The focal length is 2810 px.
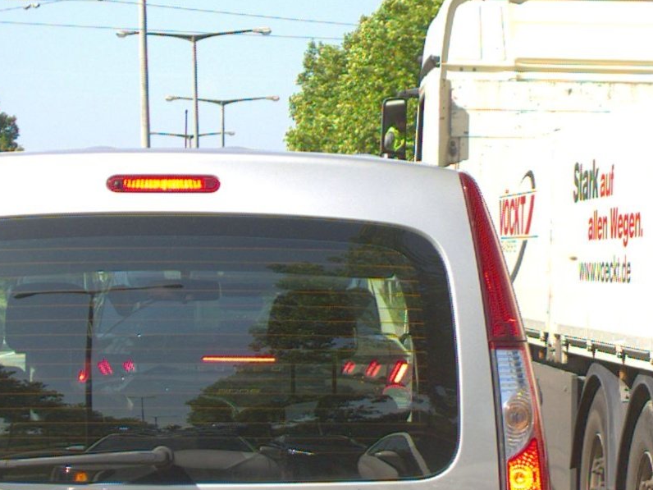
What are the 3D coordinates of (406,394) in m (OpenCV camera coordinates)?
(0.17, 0.31, 5.84)

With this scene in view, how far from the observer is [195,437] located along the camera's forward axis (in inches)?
228

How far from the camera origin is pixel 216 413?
5683mm

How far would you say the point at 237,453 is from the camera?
5666mm

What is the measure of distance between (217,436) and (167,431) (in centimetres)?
56

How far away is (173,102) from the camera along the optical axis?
60347 mm

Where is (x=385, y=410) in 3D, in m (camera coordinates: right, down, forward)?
(0.13, 0.37, 6.33)

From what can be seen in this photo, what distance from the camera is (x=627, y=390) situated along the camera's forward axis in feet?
42.9

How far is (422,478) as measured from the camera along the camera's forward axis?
5.75m

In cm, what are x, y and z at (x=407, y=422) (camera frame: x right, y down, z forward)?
(18, 40, 634)

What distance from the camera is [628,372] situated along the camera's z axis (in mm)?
12688

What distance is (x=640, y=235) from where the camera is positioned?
39.4 feet

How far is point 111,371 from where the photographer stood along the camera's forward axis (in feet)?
25.3
